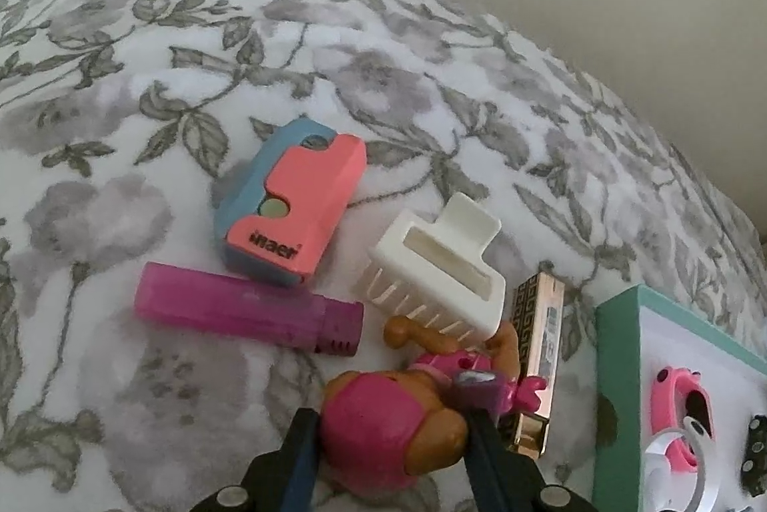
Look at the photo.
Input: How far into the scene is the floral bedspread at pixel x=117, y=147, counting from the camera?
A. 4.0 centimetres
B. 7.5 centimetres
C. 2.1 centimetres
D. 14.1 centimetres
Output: D. 14.1 centimetres
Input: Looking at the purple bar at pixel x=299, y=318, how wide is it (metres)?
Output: 0.019 metres
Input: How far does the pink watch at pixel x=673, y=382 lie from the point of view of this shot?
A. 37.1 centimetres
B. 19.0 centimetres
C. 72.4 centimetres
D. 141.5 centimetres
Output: B. 19.0 centimetres
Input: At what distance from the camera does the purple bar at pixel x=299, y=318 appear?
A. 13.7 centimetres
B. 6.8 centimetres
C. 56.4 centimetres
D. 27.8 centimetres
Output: A. 13.7 centimetres
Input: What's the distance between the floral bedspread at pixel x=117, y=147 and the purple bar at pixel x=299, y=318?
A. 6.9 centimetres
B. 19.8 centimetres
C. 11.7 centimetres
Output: C. 11.7 centimetres
